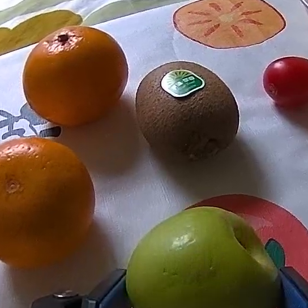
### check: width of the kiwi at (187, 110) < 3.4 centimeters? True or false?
false

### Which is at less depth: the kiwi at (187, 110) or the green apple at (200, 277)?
the green apple

